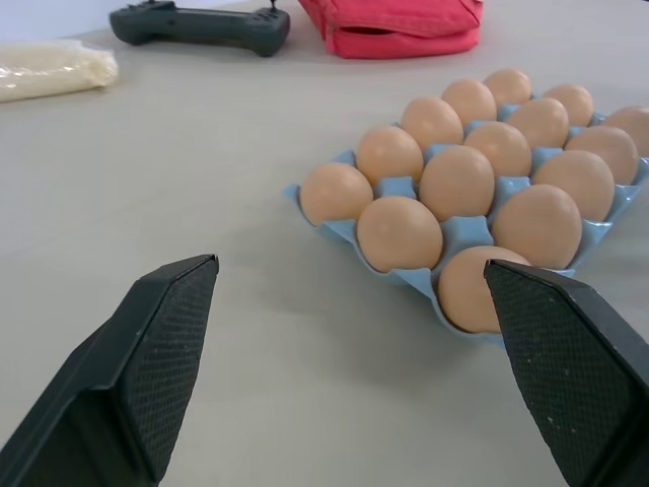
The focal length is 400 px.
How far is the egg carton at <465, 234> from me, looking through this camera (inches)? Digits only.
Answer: 7.4
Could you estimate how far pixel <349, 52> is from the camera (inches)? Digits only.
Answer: 17.3
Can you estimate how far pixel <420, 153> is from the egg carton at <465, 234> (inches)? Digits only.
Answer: 2.6
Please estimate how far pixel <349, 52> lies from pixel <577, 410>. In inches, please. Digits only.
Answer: 17.6
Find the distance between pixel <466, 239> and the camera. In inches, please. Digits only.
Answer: 7.4
